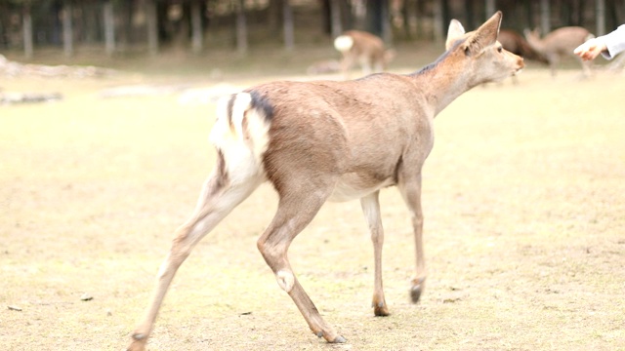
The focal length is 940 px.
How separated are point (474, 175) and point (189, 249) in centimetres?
594

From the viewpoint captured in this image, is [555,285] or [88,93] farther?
[88,93]

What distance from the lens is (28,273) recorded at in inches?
261

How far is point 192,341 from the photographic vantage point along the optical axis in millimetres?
4988

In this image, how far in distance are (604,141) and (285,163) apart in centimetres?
772

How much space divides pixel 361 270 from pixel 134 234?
2364mm

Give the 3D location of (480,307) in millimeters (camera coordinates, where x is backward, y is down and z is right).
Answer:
(-5469, 766, 975)

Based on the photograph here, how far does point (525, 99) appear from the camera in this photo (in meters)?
17.2

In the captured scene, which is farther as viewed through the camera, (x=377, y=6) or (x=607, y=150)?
(x=377, y=6)

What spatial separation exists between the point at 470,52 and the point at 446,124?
8870mm

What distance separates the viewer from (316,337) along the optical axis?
196 inches

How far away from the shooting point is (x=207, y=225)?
4.79 metres

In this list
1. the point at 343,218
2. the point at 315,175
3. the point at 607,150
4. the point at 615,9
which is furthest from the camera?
the point at 615,9

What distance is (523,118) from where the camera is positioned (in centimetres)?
1466

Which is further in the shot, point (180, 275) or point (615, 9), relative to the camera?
point (615, 9)

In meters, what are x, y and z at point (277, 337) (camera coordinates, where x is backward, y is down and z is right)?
(-5.02, 0.86, -0.18)

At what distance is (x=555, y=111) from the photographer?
15023 millimetres

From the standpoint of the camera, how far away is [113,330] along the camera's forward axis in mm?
5262

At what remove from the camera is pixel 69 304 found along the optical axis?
584 cm

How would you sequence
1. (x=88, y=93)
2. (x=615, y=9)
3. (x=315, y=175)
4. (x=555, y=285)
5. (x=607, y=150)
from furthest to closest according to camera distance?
(x=615, y=9) > (x=88, y=93) > (x=607, y=150) > (x=555, y=285) > (x=315, y=175)

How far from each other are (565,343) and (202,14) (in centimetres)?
3058

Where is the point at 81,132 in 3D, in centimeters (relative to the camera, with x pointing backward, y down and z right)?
(-1518, -70, -371)

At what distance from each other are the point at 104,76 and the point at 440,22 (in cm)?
1086
